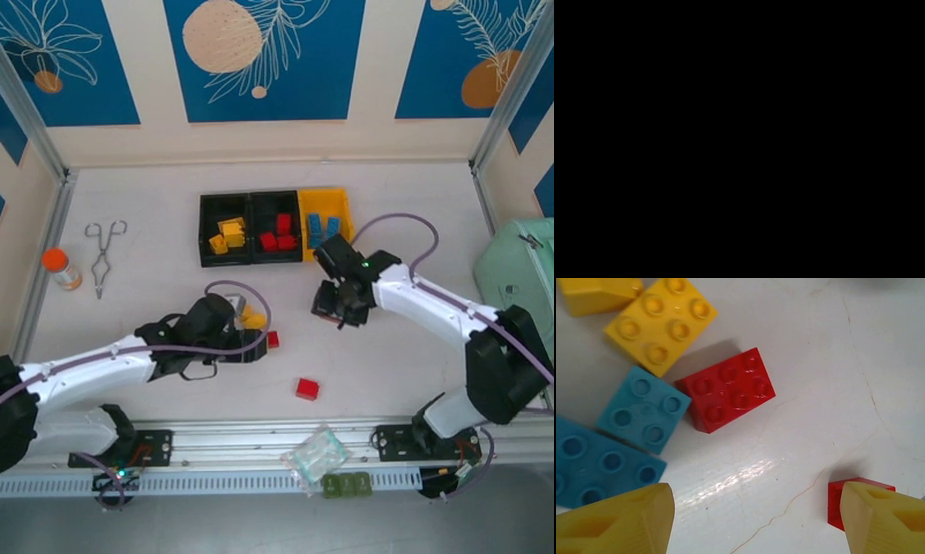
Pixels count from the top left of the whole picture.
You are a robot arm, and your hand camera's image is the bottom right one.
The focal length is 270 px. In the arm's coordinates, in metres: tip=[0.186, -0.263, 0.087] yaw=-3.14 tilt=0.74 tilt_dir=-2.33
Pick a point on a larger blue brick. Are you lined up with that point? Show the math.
Larger blue brick: at (581, 466)
Where the gripper would land if it went straight down: (690, 464)
Offset right in the image ~ -0.053 m
Offset up in the image ~ 0.008 m
Image right, in the arm's axes = (cos(yaw), sin(yaw)) = (cos(-3.14), sin(-3.14)) = (-1.000, -0.002)
Image up, in the arm's axes = (-sin(yaw), cos(yaw)) = (0.002, -1.000)
Move = offset right * image right + offset up * image up = -0.053 * (-1.000, -0.002) + 0.008 * (0.002, -1.000) = (0.053, -0.008) m
Goal = tip + move = (0.186, -0.263) + (0.053, -0.008) = (0.239, -0.271) m
Distance to move = sqrt(0.053**2 + (-0.008)**2) = 0.054 m
Lined up (within 0.02 m)? 0.054 >= 0.02, so no
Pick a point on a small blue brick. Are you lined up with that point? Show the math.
Small blue brick: at (641, 409)
Where the gripper would land if it went straight down: (690, 464)
Offset right in the image ~ -0.030 m
Offset up in the image ~ 0.031 m
Image right, in the arm's axes = (cos(yaw), sin(yaw)) = (cos(-3.14), sin(-3.14)) = (-1.000, -0.002)
Image up, in the arm's axes = (-sin(yaw), cos(yaw)) = (0.002, -1.000)
Move = offset right * image right + offset up * image up = -0.030 * (-1.000, -0.002) + 0.031 * (0.002, -1.000) = (0.030, -0.031) m
Goal = tip + move = (0.186, -0.263) + (0.030, -0.031) = (0.216, -0.294) m
Distance to move = sqrt(0.030**2 + (-0.031)**2) = 0.043 m
Lined up (within 0.02 m)? 0.043 >= 0.02, so no
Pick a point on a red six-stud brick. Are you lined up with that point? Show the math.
Red six-stud brick: at (726, 389)
Where the gripper would land if it went straight down: (690, 464)
Offset right in the image ~ 0.012 m
Offset up in the image ~ 0.042 m
Image right, in the arm's axes = (cos(yaw), sin(yaw)) = (cos(-3.14), sin(-3.14)) = (-1.000, -0.002)
Image up, in the arm's axes = (-sin(yaw), cos(yaw)) = (0.002, -1.000)
Move = offset right * image right + offset up * image up = 0.012 * (-1.000, -0.002) + 0.042 * (0.002, -1.000) = (-0.012, -0.042) m
Goal = tip + move = (0.186, -0.263) + (-0.012, -0.042) = (0.174, -0.305) m
Distance to move = sqrt((-0.012)**2 + (-0.042)**2) = 0.044 m
Lined up (within 0.02 m)? 0.044 >= 0.02, so no
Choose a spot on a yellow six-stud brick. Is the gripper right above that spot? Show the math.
Yellow six-stud brick: at (661, 318)
Where the gripper would land if it went straight down: (690, 464)
Offset right in the image ~ -0.022 m
Offset up in the image ~ 0.075 m
Image right, in the arm's axes = (cos(yaw), sin(yaw)) = (cos(-3.14), sin(-3.14)) = (-1.000, -0.002)
Image up, in the arm's axes = (-sin(yaw), cos(yaw)) = (0.002, -1.000)
Move = offset right * image right + offset up * image up = -0.022 * (-1.000, -0.002) + 0.075 * (0.002, -1.000) = (0.022, -0.075) m
Goal = tip + move = (0.186, -0.263) + (0.022, -0.075) = (0.208, -0.338) m
Distance to move = sqrt(0.022**2 + (-0.075)**2) = 0.078 m
Lined up (within 0.02 m)? 0.078 >= 0.02, so no
